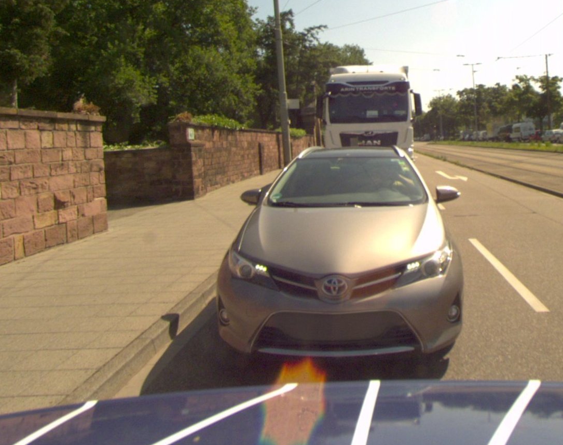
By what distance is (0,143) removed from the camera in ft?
21.9

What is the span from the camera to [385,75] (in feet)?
42.0

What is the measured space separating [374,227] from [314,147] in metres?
33.6

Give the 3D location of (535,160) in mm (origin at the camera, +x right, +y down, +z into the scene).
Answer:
(13219, -3063, 22280)

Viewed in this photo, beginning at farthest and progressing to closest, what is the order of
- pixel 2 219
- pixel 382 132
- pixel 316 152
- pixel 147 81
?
1. pixel 316 152
2. pixel 147 81
3. pixel 382 132
4. pixel 2 219

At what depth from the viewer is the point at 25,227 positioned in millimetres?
7169

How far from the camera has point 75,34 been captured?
28215mm

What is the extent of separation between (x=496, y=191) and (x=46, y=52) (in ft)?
49.2

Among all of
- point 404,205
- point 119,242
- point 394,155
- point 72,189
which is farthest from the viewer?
point 394,155

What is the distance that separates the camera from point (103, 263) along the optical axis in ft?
23.5

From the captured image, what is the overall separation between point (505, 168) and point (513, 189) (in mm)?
7077

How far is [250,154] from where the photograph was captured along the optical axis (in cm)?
1927

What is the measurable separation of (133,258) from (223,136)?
30.4 ft

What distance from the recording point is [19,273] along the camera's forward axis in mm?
6974

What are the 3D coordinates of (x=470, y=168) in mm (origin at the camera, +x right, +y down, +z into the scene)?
(8852, -2412, 20612)

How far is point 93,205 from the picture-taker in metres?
8.62

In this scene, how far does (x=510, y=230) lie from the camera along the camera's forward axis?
25.2 ft

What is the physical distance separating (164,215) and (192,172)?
1747 millimetres

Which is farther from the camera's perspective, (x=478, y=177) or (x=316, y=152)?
(x=316, y=152)

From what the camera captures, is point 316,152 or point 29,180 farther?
point 316,152

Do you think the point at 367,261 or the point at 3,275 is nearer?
the point at 367,261

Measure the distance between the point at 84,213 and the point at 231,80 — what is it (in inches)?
883

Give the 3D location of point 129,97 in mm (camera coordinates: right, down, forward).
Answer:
(-7059, -6174, 24195)
